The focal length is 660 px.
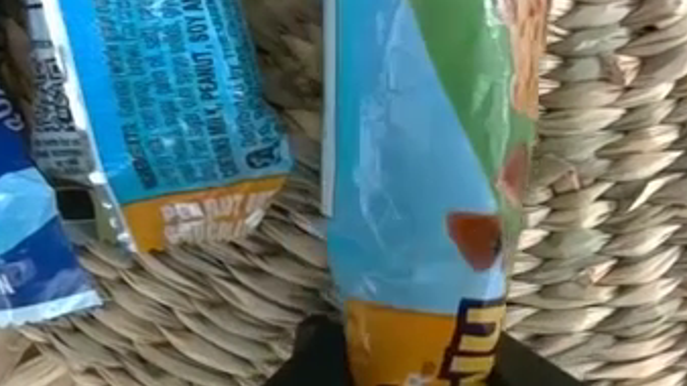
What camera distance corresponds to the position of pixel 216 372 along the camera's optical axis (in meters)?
0.109

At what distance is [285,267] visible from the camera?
0.105m

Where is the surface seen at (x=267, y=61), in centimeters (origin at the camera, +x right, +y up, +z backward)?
(-1.1, 1.9, -10.1)

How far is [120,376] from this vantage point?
0.110 metres

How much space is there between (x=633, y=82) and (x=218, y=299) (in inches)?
2.86

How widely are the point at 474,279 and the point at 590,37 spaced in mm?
45

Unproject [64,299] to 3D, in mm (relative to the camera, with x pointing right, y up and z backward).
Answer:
(-38, -15, -89)

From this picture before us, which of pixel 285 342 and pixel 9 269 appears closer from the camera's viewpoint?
pixel 9 269

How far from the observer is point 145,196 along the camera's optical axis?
92 millimetres

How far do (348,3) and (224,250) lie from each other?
0.048 m

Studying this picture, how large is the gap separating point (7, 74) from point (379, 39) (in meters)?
0.057

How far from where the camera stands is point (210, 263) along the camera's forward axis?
0.347 ft

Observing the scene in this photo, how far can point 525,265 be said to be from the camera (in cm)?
10.5

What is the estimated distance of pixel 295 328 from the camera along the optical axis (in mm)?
107

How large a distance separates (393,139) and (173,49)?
0.030m

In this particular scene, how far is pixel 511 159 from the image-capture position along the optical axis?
75 millimetres

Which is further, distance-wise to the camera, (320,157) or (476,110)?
(320,157)

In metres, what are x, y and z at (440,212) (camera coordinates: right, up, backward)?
(0.011, -0.002, -0.075)

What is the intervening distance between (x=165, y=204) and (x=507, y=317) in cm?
5.7

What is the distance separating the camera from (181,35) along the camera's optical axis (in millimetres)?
82

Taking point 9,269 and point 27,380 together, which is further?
point 27,380
